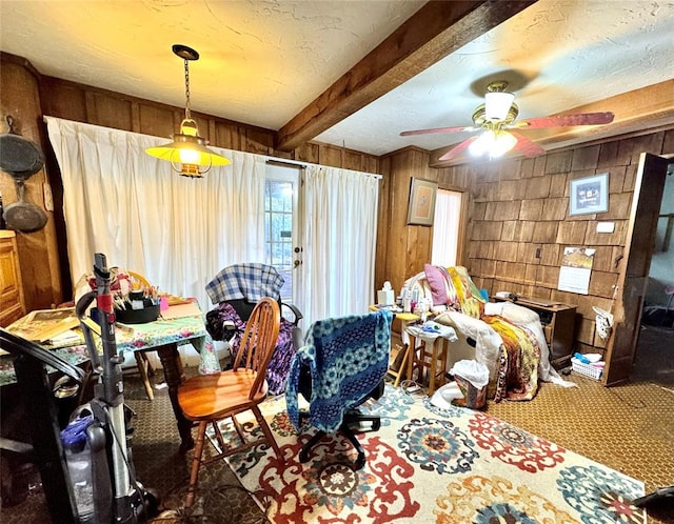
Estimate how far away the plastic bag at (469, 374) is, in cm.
215.6
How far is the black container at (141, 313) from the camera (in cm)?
148.6
